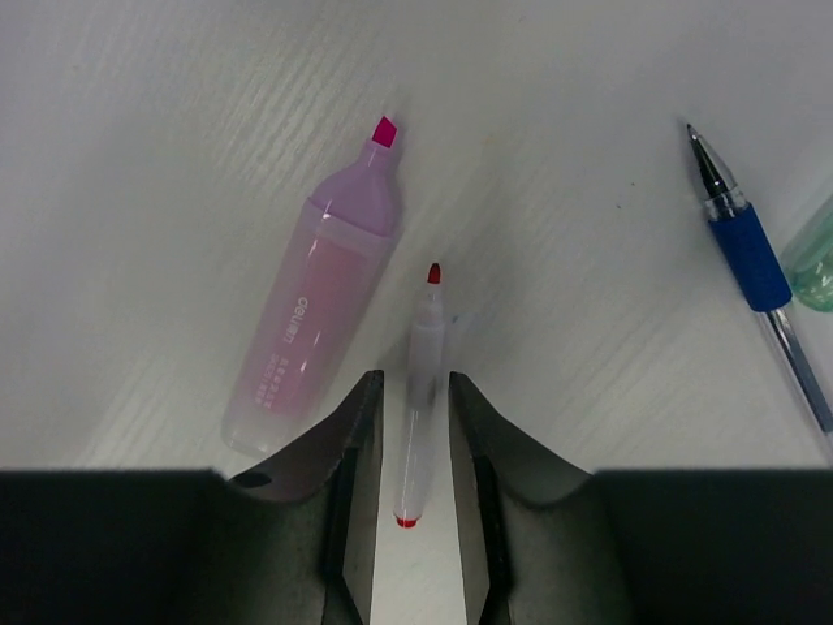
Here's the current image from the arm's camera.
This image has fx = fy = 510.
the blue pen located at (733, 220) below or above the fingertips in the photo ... above
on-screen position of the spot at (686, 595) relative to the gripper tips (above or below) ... below
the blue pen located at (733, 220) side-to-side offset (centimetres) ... 8.0 to the right
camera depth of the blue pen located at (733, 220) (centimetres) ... 12.7
